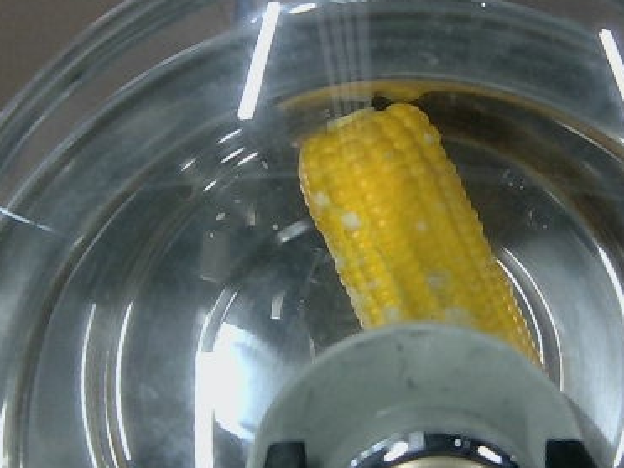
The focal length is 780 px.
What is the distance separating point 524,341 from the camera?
0.794 ft

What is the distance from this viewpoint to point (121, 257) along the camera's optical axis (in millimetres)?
224

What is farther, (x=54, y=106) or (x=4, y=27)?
(x=4, y=27)

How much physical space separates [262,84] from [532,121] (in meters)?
0.081

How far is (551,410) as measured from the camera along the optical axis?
0.502ft

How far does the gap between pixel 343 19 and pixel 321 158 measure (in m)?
0.047

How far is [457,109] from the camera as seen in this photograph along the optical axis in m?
0.231

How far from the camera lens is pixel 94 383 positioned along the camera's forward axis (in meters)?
0.231

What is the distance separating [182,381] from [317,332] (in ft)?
0.180

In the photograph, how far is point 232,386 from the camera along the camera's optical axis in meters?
0.287

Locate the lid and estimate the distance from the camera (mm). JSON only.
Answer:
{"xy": [81, 306], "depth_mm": 218}

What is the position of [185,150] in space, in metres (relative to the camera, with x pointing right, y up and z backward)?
(-0.035, 0.023, -0.219)

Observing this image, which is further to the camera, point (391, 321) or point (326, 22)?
point (391, 321)

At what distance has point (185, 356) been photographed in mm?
266

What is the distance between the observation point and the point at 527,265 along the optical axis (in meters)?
0.279

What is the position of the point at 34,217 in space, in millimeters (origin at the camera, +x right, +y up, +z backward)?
(-68, 4, -196)

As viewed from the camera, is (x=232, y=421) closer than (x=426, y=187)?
No

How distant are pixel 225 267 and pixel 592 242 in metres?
0.129

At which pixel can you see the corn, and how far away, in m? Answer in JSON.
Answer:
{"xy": [406, 222], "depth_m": 0.227}
